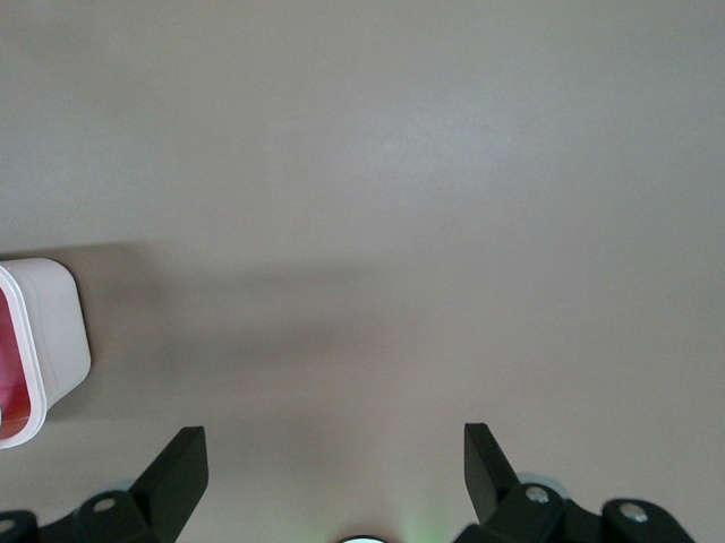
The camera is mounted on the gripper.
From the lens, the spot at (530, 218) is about 60.7 centimeters away.
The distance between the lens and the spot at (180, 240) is 62.3 centimeters.
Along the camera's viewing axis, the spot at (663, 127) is 58.1 centimeters out.
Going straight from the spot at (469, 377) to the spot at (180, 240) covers 46.5 centimeters.
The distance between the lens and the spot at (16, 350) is 52.8 centimeters.
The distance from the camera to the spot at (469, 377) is 65.0 centimeters.
